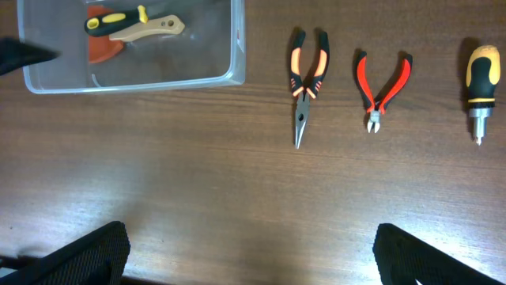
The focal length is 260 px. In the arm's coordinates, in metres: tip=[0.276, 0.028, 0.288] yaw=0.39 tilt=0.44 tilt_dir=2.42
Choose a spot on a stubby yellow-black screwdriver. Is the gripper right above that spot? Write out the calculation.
Stubby yellow-black screwdriver: pixel (484, 67)
Where the gripper would land: (292, 158)
Offset right in the image ≈ 0.230 m
Offset up in the image ≈ 0.120 m
Image right, in the arm's axes = (cos(yaw), sin(yaw)) = (cos(0.39), sin(0.39)) = (0.925, 0.380)
Image up, in the arm's axes = (-sin(yaw), cos(yaw)) = (-0.380, 0.925)
Move = offset right × image right + offset up × image up = 0.230 × (0.925, 0.380) + 0.120 × (-0.380, 0.925) = (0.167, 0.198) m
Goal = tip + move = (0.276, 0.028) + (0.167, 0.198) = (0.443, 0.226) m
Length of the move = √(0.167² + 0.198²) = 0.259 m
Lined up (within 0.02 m)? 0.259 ≥ 0.02, so no
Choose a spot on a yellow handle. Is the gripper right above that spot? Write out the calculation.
Yellow handle: pixel (487, 51)
Where the gripper would land: (292, 158)
Offset right in the image ≈ 0.232 m
Offset up in the image ≈ 0.138 m
Image right, in the arm's axes = (cos(yaw), sin(yaw)) = (cos(0.39), sin(0.39)) = (0.925, 0.380)
Image up, in the arm's axes = (-sin(yaw), cos(yaw)) = (-0.380, 0.925)
Move = offset right × image right + offset up × image up = 0.232 × (0.925, 0.380) + 0.138 × (-0.380, 0.925) = (0.162, 0.216) m
Goal = tip + move = (0.276, 0.028) + (0.162, 0.216) = (0.438, 0.244) m
Length of the move = √(0.162² + 0.216²) = 0.270 m
Lined up (within 0.02 m)? 0.270 ≥ 0.02, so no
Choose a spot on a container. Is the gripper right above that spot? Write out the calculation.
Container: pixel (194, 59)
Where the gripper would land: (292, 158)
Offset right in the image ≈ -0.159 m
Offset up in the image ≈ 0.156 m
Image right, in the arm's axes = (cos(yaw), sin(yaw)) = (cos(0.39), sin(0.39)) = (0.925, 0.380)
Image up, in the arm's axes = (-sin(yaw), cos(yaw)) = (-0.380, 0.925)
Move = offset right × image right + offset up × image up = -0.159 × (0.925, 0.380) + 0.156 × (-0.380, 0.925) = (-0.206, 0.084) m
Goal = tip + move = (0.276, 0.028) + (-0.206, 0.084) = (0.070, 0.112) m
Length of the move = √((-0.206)² + 0.084²) = 0.222 m
Lined up (within 0.02 m)? 0.222 ≥ 0.02, so no
